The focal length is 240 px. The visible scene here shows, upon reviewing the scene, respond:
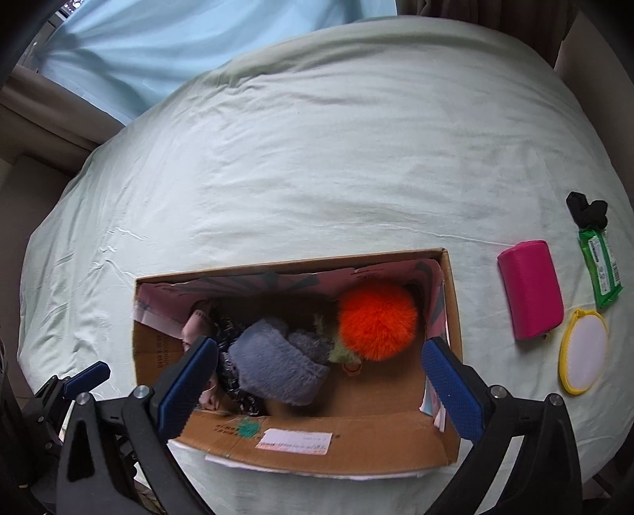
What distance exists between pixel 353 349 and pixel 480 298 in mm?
147

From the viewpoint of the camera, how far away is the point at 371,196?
0.877ft

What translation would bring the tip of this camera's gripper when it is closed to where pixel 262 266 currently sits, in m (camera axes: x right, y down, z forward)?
(-0.043, -0.040, 0.056)

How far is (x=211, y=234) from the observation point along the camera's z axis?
31.6cm

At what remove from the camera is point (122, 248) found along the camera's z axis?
1.245 ft

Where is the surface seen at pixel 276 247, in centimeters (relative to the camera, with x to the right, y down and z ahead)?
(-4.7, -2.6, 28.5)

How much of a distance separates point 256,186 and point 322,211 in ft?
0.347

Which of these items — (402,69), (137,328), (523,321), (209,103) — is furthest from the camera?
(209,103)

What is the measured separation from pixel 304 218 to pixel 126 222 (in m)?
0.407

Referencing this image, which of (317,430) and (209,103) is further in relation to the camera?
(209,103)

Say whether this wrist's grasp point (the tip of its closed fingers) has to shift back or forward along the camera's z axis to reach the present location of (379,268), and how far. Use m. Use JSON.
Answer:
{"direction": "forward", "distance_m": 0.048}

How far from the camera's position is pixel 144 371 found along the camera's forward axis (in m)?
0.211

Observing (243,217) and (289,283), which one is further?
(243,217)

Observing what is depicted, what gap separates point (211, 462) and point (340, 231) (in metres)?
0.369

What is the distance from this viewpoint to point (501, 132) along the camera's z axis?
0.235 metres

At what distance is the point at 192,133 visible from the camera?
1.279 feet

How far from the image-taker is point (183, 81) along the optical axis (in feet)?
1.937

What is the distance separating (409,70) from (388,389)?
0.476 metres

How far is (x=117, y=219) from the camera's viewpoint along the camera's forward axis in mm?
412

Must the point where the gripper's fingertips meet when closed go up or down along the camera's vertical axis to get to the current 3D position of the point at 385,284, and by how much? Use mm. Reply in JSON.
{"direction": "up", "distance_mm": 24}

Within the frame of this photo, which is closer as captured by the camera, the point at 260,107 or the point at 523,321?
the point at 523,321

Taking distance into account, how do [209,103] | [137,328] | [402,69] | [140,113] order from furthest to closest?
[140,113] → [209,103] → [402,69] → [137,328]

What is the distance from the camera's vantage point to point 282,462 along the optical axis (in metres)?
0.144

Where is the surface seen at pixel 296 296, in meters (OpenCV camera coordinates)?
(-0.020, 0.027, 0.249)

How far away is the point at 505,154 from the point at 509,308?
0.205m

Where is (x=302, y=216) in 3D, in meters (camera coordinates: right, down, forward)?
(-0.017, -0.063, 0.285)

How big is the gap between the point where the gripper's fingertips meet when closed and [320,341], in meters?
0.094
